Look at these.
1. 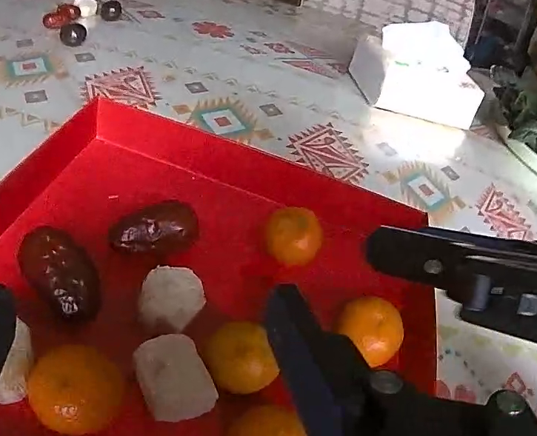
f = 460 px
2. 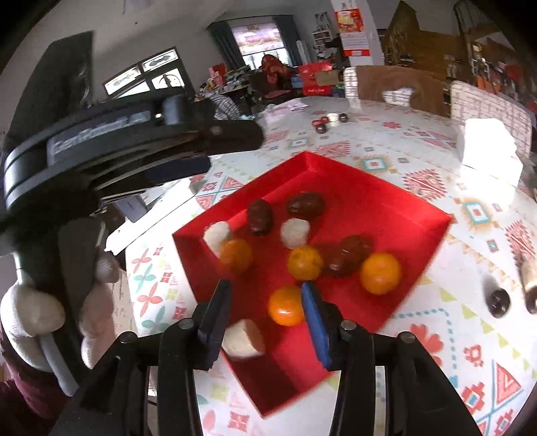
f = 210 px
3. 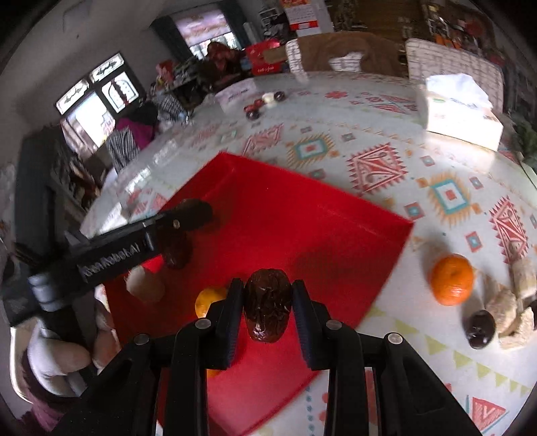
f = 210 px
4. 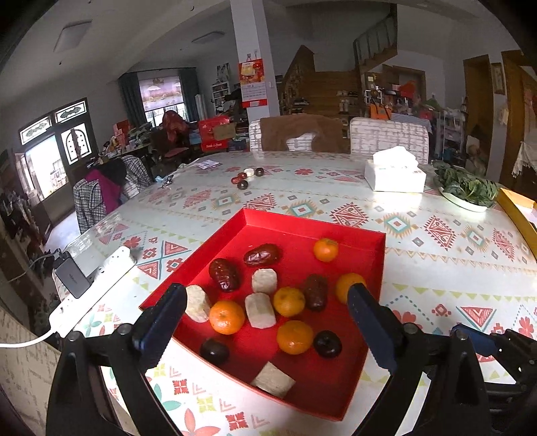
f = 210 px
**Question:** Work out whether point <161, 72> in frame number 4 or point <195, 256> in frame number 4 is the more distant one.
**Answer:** point <161, 72> in frame number 4

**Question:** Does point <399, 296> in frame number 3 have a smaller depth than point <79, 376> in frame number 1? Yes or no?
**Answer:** Yes.

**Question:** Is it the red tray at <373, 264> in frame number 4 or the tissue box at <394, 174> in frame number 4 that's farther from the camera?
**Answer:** tissue box

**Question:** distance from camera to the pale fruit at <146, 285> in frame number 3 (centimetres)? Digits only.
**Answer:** 17.7

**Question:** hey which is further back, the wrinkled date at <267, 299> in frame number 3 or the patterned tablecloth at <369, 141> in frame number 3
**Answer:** patterned tablecloth

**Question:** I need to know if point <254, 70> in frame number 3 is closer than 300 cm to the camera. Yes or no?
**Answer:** Yes.

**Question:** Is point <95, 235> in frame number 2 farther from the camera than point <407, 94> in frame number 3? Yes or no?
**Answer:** No.

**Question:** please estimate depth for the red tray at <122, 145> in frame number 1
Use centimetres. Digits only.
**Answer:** 29.5

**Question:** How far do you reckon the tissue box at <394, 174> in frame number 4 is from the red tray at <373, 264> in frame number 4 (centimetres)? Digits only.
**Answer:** 25.5

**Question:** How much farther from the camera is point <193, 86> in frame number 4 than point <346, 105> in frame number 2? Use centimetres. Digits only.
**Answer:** 478.4

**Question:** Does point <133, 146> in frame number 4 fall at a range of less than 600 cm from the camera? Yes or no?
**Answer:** Yes.

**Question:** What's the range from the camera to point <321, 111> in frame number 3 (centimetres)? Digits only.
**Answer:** 30.8

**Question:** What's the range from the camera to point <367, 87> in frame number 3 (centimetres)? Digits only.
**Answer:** 33.1

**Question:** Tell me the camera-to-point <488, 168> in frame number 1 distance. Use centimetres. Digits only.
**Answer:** 45.1

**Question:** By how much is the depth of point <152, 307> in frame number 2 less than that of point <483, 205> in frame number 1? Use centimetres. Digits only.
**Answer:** 17.1

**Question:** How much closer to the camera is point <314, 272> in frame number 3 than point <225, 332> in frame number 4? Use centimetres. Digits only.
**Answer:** 2.8

